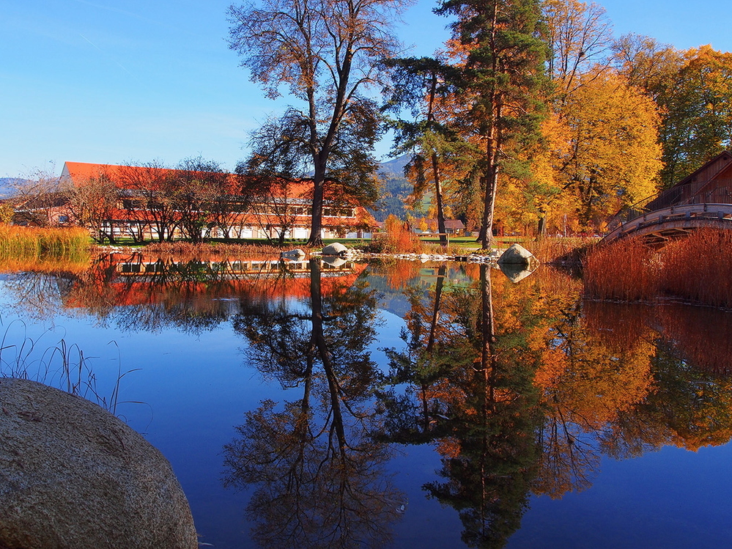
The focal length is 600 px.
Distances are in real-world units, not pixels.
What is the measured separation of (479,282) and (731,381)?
10.9m

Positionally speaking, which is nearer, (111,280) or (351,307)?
(351,307)

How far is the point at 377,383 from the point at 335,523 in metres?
3.05

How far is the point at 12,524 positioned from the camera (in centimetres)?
212

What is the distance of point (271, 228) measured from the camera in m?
35.8

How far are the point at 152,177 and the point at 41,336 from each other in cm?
2348

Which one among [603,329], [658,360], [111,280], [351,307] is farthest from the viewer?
[111,280]

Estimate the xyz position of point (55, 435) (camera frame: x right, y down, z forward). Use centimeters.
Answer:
(-136, 70, 259)

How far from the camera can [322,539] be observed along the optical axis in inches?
131

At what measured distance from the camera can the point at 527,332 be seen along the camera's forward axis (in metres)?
9.51

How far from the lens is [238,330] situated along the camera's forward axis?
945 cm

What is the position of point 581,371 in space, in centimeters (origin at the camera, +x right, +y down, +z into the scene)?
(252, 114, 712)

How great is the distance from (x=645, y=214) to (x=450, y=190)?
1384cm

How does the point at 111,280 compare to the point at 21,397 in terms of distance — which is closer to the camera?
the point at 21,397

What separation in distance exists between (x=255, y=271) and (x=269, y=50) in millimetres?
12911

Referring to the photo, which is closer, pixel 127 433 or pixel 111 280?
pixel 127 433

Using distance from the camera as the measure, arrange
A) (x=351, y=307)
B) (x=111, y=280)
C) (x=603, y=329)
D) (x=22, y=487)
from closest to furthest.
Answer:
1. (x=22, y=487)
2. (x=603, y=329)
3. (x=351, y=307)
4. (x=111, y=280)

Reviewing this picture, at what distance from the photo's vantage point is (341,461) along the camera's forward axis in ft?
14.3

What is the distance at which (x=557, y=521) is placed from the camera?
12.0ft

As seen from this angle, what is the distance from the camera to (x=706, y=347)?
8699 millimetres

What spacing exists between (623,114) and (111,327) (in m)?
30.3

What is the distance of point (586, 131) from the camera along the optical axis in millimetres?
32552

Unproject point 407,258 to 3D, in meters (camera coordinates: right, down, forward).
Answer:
(2.02, -0.82, 29.75)
